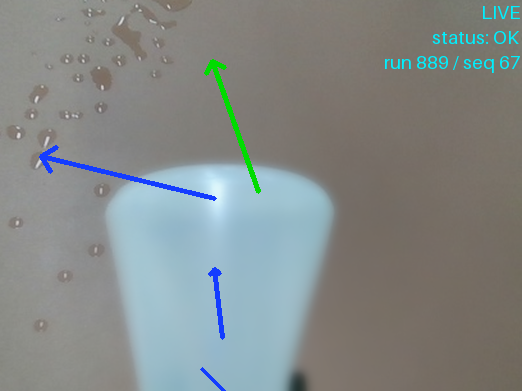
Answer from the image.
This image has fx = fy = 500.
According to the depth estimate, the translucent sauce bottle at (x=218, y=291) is 12.9 centimeters from the camera.
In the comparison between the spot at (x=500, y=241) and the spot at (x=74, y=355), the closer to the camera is the spot at (x=74, y=355).
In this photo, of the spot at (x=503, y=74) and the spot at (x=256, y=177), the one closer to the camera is the spot at (x=256, y=177).
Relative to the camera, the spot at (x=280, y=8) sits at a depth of 47.2 centimeters.
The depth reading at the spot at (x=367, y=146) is 42.6 centimeters.
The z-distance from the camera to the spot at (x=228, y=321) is 12.8 centimeters.
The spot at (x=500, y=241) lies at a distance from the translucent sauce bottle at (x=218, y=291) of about 35.5 centimeters.
